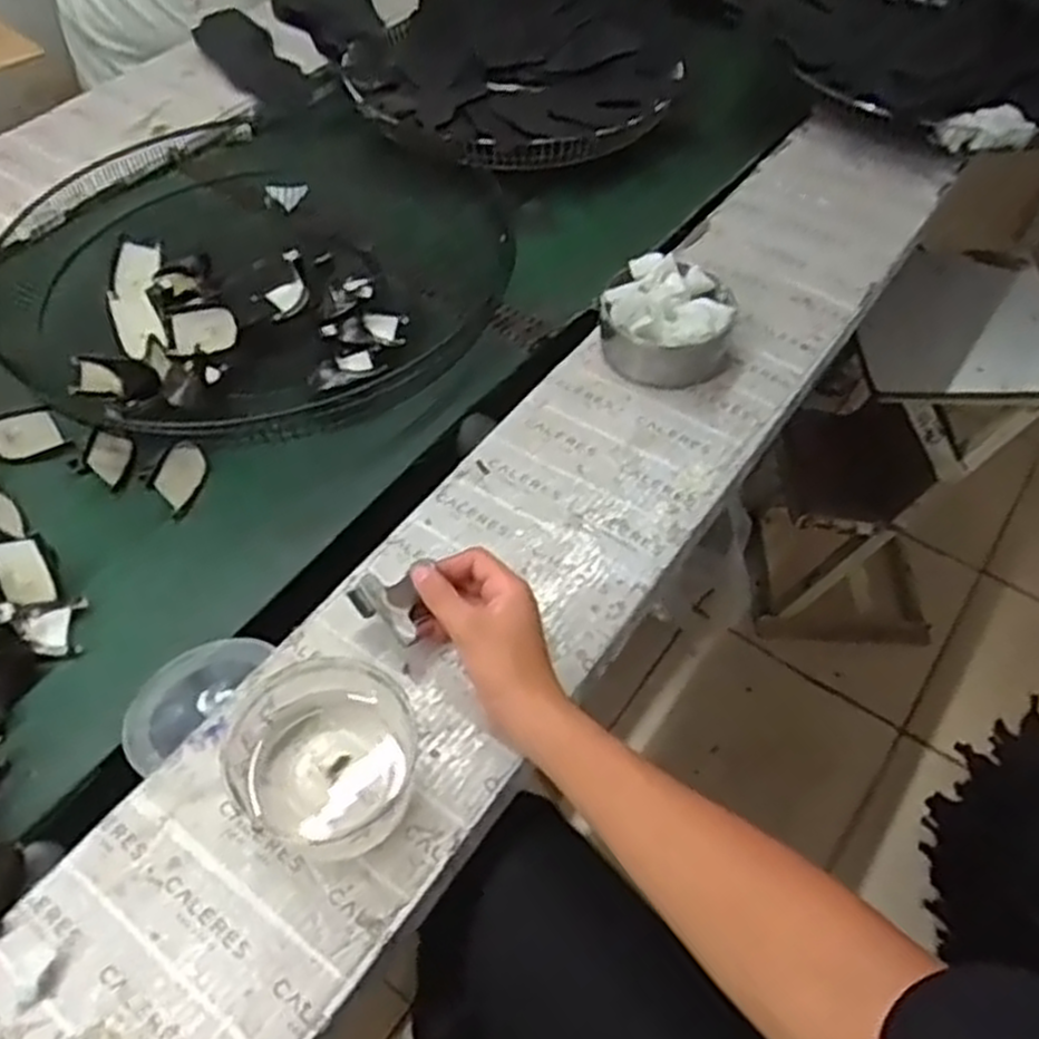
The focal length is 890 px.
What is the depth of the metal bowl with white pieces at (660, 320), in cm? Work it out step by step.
Edges: (599, 313), (737, 313)
True span ≈ 12.5 cm
Apparent span = 737 − 599 = 138 px
Distance = focal length × true span ÷ apparent span = 890 × 12.5 ÷ 138 = 80.6 cm
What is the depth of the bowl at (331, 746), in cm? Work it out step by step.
Edges: (318, 657), (319, 862)
True span ≈ 13.1 cm
Apparent span = √((319 − 318)² + (862 − 657)²) = 205 px
Distance = focal length × true span ÷ apparent span = 890 × 13.1 ÷ 205 = 56.9 cm
